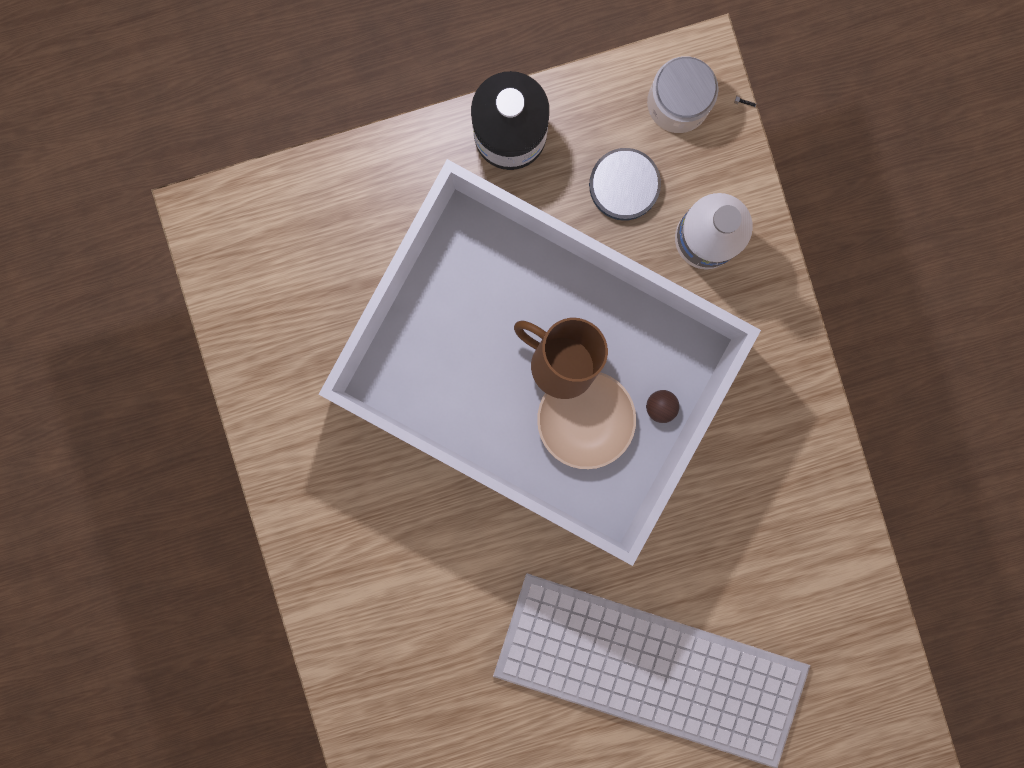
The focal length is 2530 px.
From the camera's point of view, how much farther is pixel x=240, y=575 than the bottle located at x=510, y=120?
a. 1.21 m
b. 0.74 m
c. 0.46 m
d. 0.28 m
a
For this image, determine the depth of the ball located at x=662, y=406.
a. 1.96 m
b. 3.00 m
b
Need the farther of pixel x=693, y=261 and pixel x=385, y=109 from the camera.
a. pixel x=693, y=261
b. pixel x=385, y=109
b
